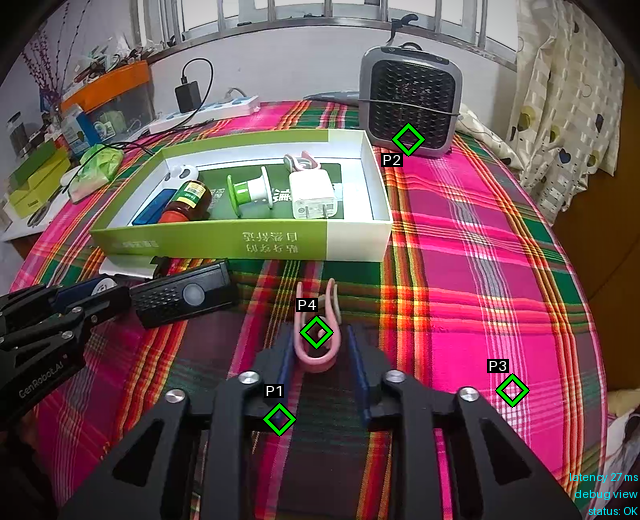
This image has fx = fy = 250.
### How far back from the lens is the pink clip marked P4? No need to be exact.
12 centimeters

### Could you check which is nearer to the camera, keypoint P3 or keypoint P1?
keypoint P1

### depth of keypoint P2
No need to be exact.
24 centimeters

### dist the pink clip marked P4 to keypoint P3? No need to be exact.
12 centimeters

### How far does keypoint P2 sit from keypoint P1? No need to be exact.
29 centimeters

